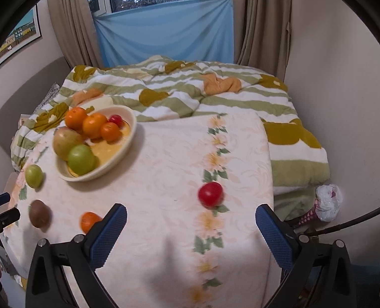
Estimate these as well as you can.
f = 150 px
Euclidean the green-striped quilt @ (190, 92)–the table @ (165, 241):
62.4cm
the table @ (165, 241) range from camera:
16.9cm
depth of the red tomato @ (211, 194):
18.4cm
